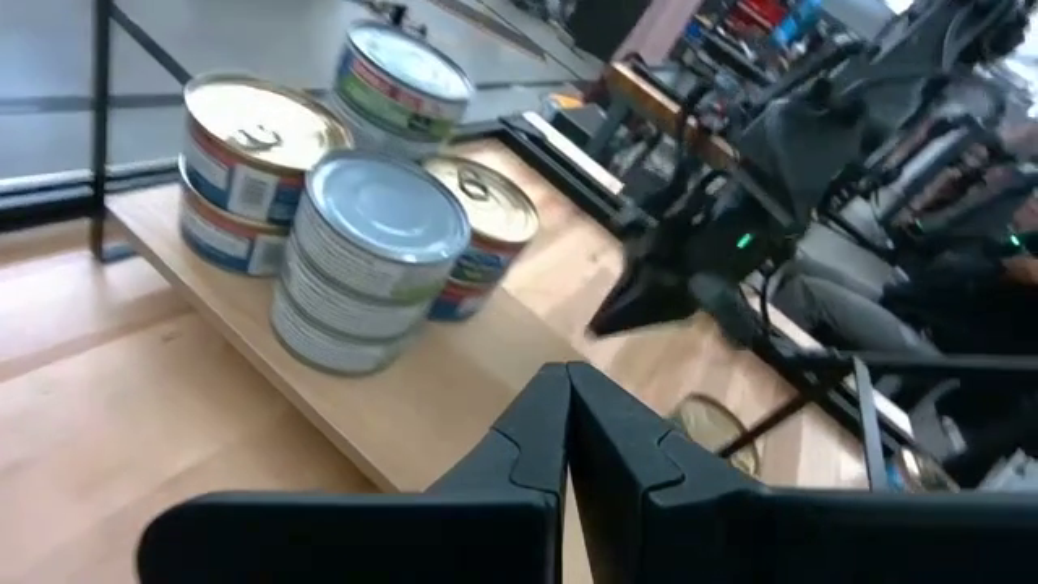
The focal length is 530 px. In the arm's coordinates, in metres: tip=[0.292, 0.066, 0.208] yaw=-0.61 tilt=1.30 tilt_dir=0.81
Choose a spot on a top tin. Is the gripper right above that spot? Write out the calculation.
Top tin: at (383, 203)
Going straight down, the gripper lands: below the picture
Gap right in the picture ≈ -0.051 m
Gap up in the picture ≈ 0.162 m
Picture right, in the arm's axes = (cos(yaw), sin(yaw)) = (cos(-0.61), sin(-0.61)) = (0.820, -0.573)
Picture up, in the arm's axes = (-sin(yaw), cos(yaw)) = (0.573, 0.820)
Move = gap right * picture right + gap up * picture up = -0.051 * (0.820, -0.573) + 0.162 * (0.573, 0.820) = (0.051, 0.162) m
Goal = tip + move = (0.292, 0.066) + (0.051, 0.162) = (0.343, 0.228) m
Length of the move = sqrt(0.051^2 + 0.162^2) = 0.170 m
Lined up (within 0.02 m)? 0.170 >= 0.02, so no
